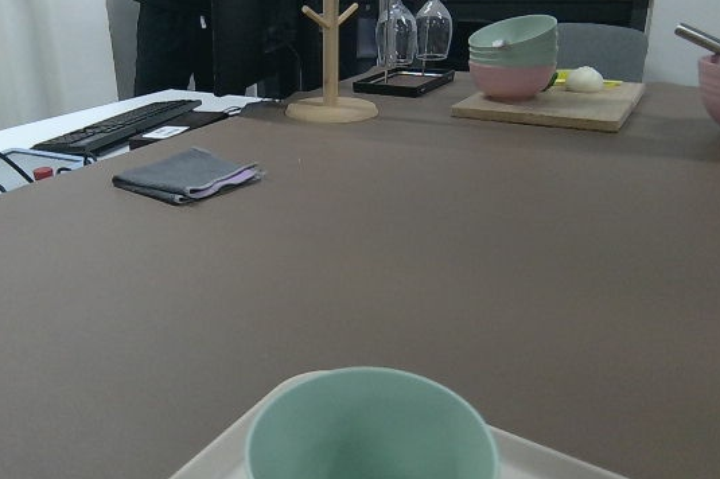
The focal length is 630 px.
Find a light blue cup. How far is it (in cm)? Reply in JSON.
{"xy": [358, 444], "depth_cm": 25.4}
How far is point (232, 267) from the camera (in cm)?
49.5
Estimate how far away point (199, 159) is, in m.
0.745
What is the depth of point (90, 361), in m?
0.378
